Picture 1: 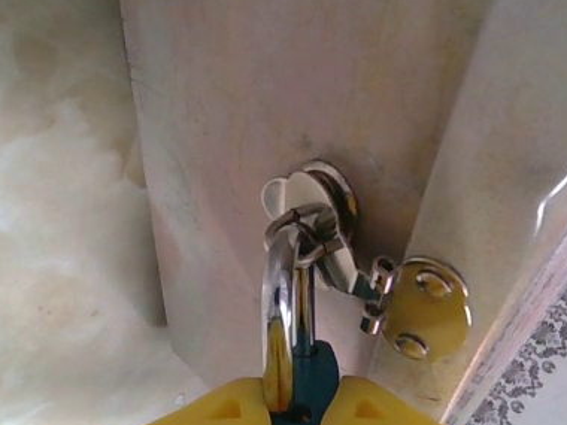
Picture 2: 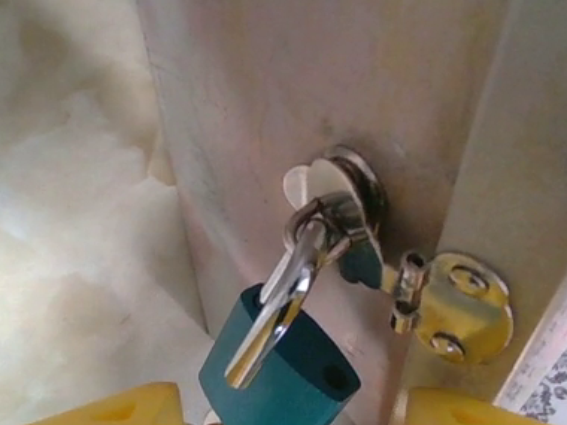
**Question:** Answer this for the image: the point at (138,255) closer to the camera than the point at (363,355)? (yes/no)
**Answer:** no

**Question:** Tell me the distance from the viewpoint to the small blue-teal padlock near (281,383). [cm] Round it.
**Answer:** 10 centimetres

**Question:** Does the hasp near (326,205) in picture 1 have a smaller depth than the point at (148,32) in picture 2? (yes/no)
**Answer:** yes

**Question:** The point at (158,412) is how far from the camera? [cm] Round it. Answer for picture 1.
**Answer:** 24 centimetres

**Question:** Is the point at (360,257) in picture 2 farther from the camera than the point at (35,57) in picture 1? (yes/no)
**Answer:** no

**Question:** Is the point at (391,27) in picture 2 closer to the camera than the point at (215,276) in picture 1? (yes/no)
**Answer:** yes

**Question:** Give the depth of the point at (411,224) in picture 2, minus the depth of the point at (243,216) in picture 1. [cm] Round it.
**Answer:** -3 centimetres

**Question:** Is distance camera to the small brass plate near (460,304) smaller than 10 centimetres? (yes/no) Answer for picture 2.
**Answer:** yes

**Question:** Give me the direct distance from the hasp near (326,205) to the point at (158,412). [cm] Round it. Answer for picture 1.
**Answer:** 18 centimetres

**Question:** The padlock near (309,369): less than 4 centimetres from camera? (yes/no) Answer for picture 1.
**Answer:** no

